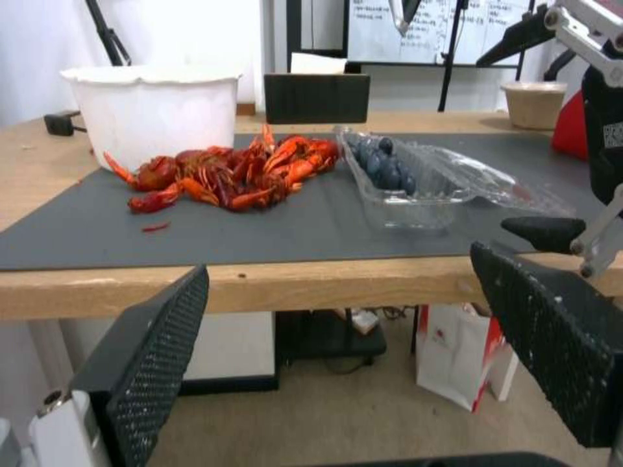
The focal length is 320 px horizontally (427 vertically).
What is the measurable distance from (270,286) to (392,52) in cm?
260.8

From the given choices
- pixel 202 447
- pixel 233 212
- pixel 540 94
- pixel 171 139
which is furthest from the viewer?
pixel 202 447

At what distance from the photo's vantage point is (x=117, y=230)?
0.291 metres

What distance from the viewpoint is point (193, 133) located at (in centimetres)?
39.9

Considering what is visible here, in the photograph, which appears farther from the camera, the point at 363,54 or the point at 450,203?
the point at 363,54

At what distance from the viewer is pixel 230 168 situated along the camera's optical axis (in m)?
0.379

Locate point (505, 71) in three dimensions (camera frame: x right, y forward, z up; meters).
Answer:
(1.838, 2.968, 1.169)

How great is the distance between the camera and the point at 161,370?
0.083 m

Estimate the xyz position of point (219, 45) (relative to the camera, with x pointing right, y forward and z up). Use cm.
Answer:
(-22.3, 76.7, 34.8)

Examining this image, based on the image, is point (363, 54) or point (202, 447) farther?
point (363, 54)

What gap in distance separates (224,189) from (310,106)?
0.412m

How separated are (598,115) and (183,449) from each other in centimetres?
112.4

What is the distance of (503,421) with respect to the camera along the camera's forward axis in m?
1.067

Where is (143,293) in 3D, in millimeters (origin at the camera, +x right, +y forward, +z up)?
(-123, 231, -31)

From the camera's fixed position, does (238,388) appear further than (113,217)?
Yes

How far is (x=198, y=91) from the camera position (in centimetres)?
38.6

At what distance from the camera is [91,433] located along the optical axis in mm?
63

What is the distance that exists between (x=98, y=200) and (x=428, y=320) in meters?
1.012

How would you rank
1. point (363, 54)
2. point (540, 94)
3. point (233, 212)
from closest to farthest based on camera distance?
point (233, 212), point (540, 94), point (363, 54)

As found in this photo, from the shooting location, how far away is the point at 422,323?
111.6 centimetres

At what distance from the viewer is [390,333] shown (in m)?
1.380

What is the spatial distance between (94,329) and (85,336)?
41mm

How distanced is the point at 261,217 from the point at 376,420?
3.061 ft
